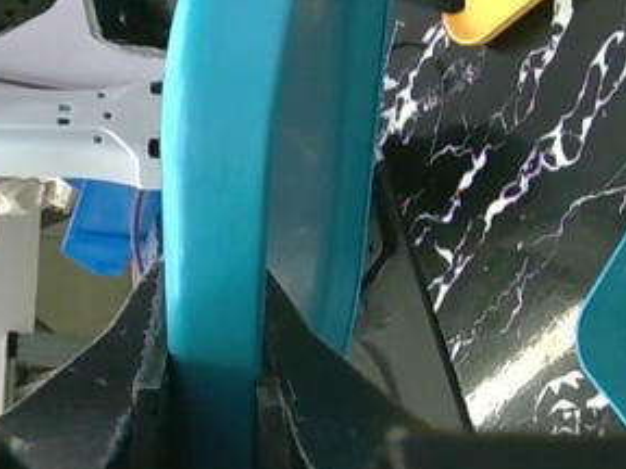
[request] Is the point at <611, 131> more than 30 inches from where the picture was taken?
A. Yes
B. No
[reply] B
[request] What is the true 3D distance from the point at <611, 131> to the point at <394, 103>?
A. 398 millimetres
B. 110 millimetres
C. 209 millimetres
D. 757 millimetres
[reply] C
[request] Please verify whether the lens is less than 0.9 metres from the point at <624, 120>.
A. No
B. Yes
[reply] B
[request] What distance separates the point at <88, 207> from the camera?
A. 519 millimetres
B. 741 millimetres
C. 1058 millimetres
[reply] C
